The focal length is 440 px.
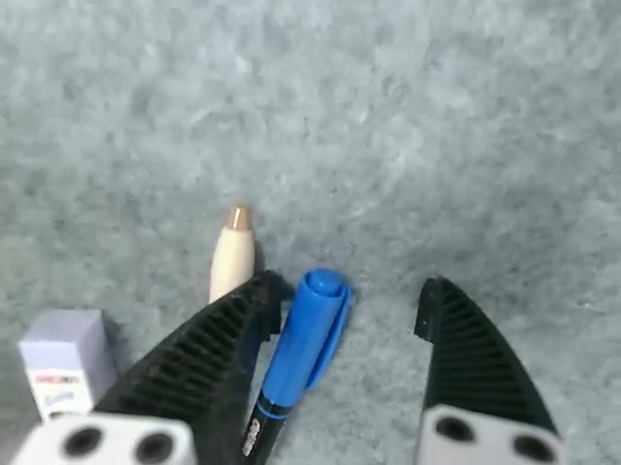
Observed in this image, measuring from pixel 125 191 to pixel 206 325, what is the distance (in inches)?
1.54

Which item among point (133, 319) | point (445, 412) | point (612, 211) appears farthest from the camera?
point (133, 319)

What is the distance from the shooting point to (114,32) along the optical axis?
9.4 cm

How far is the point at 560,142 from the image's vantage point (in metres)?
0.100

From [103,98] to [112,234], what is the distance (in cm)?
3.5

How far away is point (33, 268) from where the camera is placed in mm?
121

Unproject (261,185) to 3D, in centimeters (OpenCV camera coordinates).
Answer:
(-1.1, -1.0, 10.7)

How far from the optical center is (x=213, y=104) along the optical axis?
10.0 centimetres

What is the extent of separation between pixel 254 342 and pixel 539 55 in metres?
0.091

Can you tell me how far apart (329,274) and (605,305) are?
0.074m

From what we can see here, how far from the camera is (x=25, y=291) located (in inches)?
4.88

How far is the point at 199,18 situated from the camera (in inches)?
3.64

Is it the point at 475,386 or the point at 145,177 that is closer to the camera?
the point at 475,386

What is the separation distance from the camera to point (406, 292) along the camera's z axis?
4.64 inches

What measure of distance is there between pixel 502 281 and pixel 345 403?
2.34 inches

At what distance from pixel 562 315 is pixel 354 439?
7.3 cm

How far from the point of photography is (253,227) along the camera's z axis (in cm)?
11.2

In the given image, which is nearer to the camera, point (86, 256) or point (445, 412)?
point (445, 412)

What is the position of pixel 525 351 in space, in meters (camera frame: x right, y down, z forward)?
(0.062, 0.035, 0.124)

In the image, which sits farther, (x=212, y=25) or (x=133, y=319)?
(x=133, y=319)

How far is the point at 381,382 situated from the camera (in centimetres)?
13.1

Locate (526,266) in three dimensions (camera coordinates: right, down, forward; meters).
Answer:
(0.057, 0.010, 0.113)

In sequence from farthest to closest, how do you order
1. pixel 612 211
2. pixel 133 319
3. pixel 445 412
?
pixel 133 319 → pixel 612 211 → pixel 445 412
